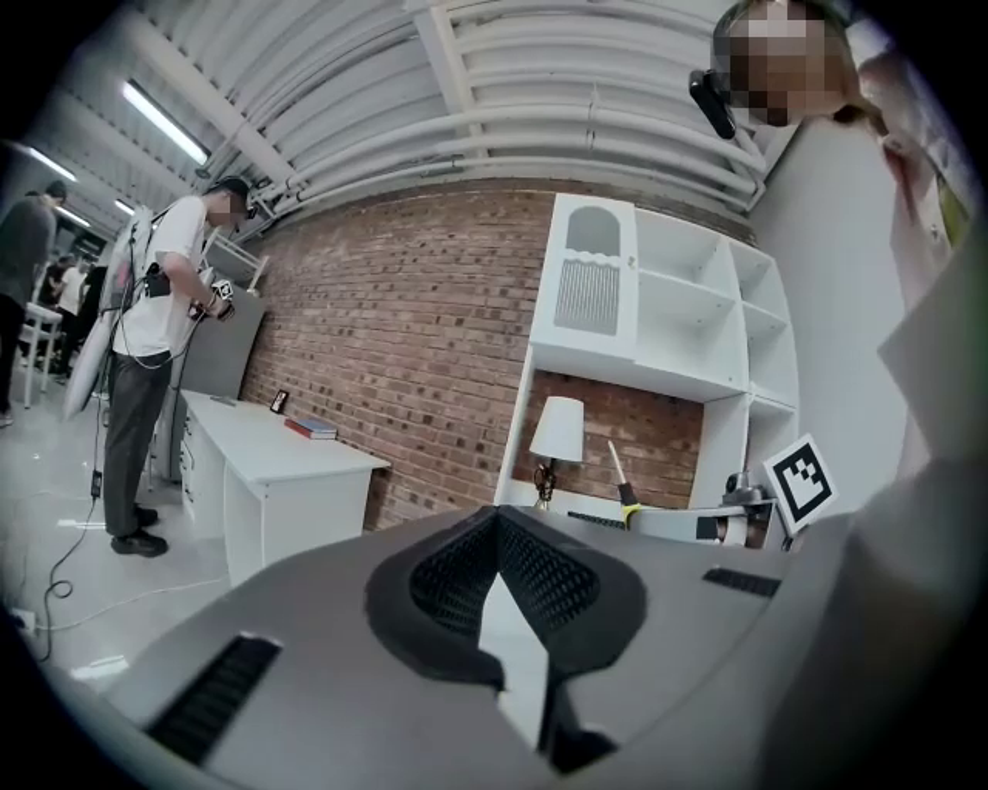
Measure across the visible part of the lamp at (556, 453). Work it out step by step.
Physical size ≈ 13.1 cm
Edges: (536, 453), (582, 453)
Size in pixels = 582 − 536 = 46 px
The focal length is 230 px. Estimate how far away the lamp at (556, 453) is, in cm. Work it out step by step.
Distance = focal length × physical size / size in pixels = 230 × 13.1 / 46 = 65.5 cm
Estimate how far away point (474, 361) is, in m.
1.008
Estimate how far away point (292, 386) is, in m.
1.212
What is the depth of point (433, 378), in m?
1.030
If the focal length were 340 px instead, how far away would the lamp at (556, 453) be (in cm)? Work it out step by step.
Distance = focal length × physical size / size in pixels = 340 × 13.1 / 46 = 96.8 cm
